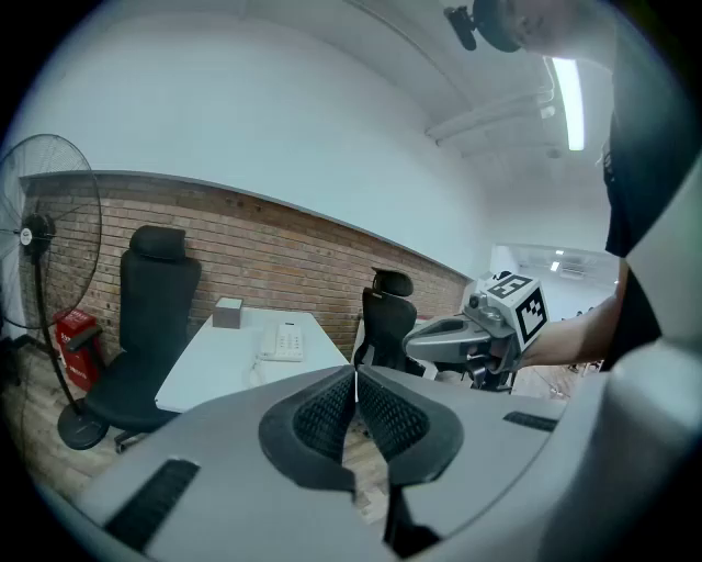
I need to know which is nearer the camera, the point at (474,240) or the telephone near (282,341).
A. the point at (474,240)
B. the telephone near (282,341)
B.
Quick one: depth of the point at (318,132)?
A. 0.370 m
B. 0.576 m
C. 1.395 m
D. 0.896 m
D.
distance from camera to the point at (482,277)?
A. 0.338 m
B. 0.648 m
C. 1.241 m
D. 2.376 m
D.
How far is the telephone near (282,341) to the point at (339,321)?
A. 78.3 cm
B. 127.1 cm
A.
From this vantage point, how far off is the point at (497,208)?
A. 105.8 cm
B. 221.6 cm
B.
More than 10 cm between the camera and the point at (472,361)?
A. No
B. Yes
B.
